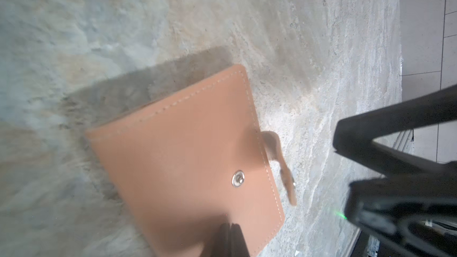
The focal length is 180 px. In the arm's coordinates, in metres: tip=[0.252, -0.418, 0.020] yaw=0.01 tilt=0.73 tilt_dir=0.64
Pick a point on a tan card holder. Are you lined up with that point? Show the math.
Tan card holder: pixel (173, 152)
Where the gripper would land if lowered straight down: (218, 224)
Error right in the picture ≈ -0.025 m
Error up in the picture ≈ 0.041 m
Picture right, in the arm's axes = (cos(yaw), sin(yaw)) = (cos(0.01), sin(0.01)) = (1.000, 0.010)
Picture up, in the arm's axes = (-sin(yaw), cos(yaw)) = (-0.010, 1.000)
Move = error right × picture right + error up × picture up = -0.025 × (1.000, 0.010) + 0.041 × (-0.010, 1.000) = (-0.025, 0.041) m
New position = tip + move = (0.252, -0.418) + (-0.025, 0.041) = (0.227, -0.377) m
Distance to move = √((-0.025)² + 0.041²) = 0.048 m
Lined up (within 0.02 m)? 0.048 ≥ 0.02, so no
